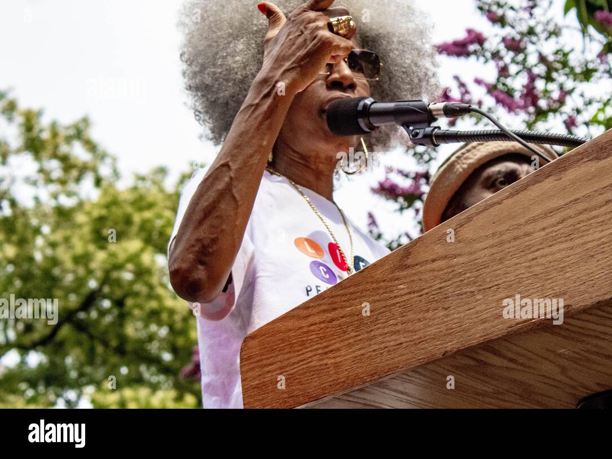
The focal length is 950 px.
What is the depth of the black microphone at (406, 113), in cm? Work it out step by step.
Opposite edges: (325, 118), (469, 108)
Real size parallel to the image plane ≈ 32.6 cm
Size in the image = √((469 − 325)² + (118 − 108)²) = 144 px
Depth = focal length × real size ÷ size in the image = 950 × 32.6 ÷ 144 = 215.1 cm
